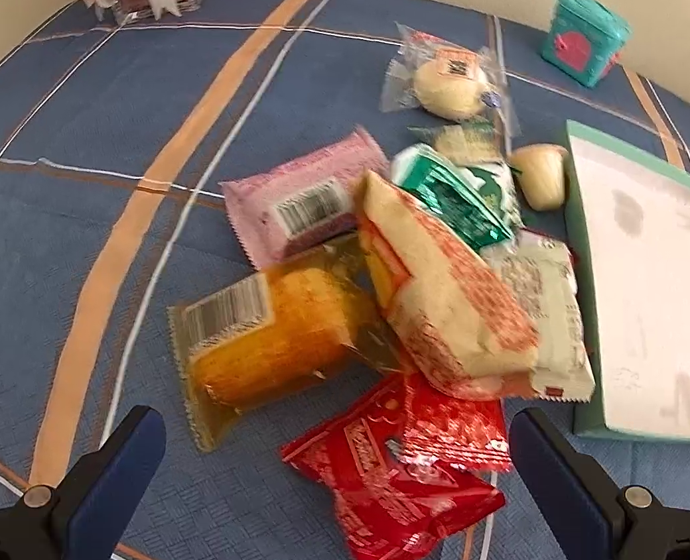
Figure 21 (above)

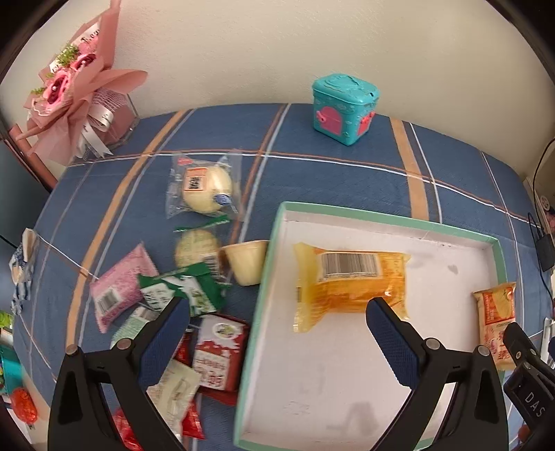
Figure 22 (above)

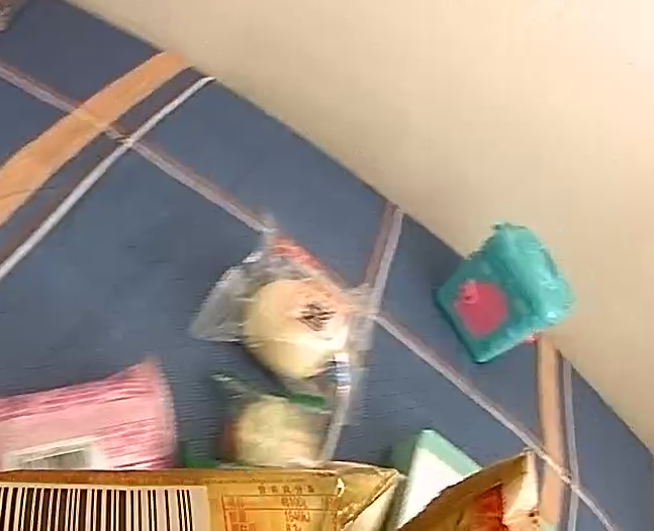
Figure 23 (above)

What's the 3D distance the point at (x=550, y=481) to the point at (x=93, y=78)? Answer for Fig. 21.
44.9 cm
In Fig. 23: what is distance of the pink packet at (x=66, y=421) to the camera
21.8 cm
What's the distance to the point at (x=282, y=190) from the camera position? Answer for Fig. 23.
46.4 cm
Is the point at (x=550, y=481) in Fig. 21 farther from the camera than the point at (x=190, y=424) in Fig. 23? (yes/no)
no
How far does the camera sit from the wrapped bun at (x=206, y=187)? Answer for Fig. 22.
20.4 cm
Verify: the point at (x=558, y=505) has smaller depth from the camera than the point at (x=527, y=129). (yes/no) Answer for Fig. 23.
yes
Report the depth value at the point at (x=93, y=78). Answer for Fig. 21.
31.0 cm
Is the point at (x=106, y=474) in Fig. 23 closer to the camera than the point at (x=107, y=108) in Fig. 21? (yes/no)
yes
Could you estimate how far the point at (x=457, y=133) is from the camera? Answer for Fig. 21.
25.5 cm
